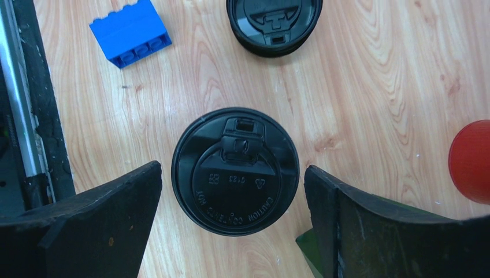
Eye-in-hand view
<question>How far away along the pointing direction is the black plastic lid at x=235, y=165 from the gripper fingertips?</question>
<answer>Approx. 0.8 cm</answer>
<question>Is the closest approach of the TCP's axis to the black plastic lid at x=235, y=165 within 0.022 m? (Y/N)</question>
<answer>Y</answer>
